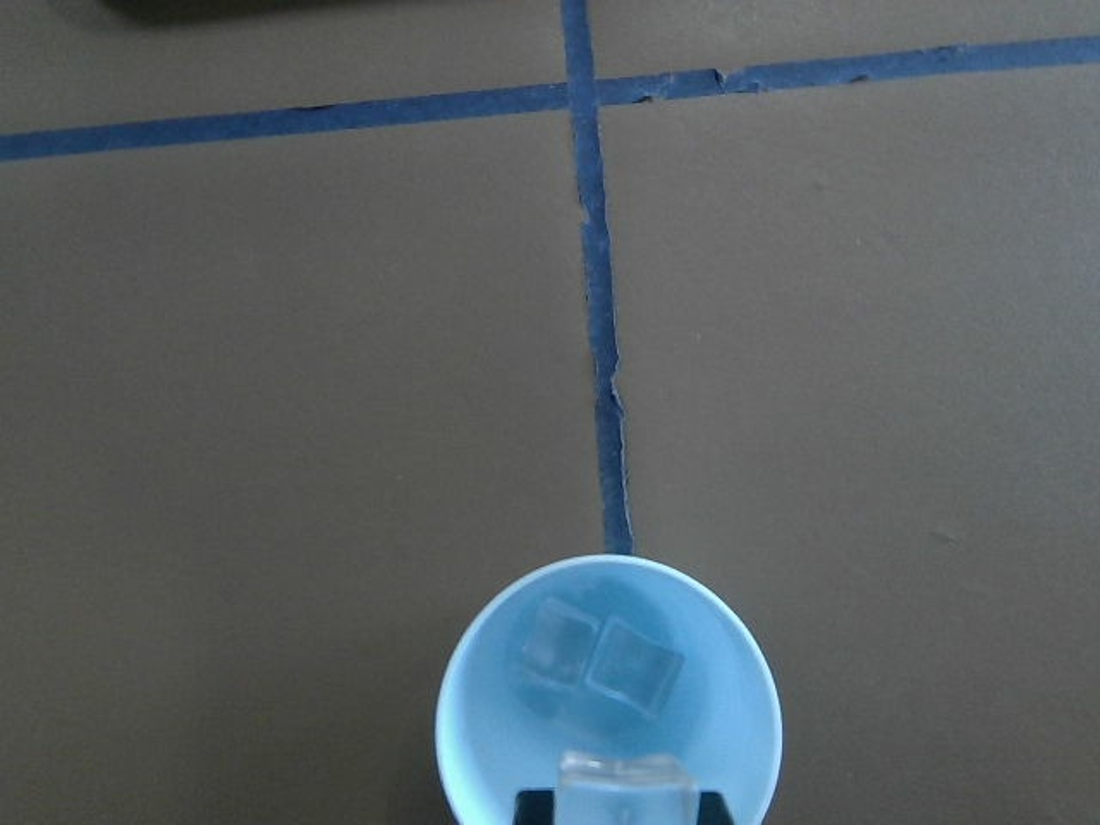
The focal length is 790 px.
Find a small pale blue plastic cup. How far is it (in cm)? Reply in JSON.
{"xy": [612, 657], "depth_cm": 24.7}
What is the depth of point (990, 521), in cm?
26.1
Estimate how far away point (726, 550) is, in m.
0.26
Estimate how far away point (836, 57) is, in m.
0.28
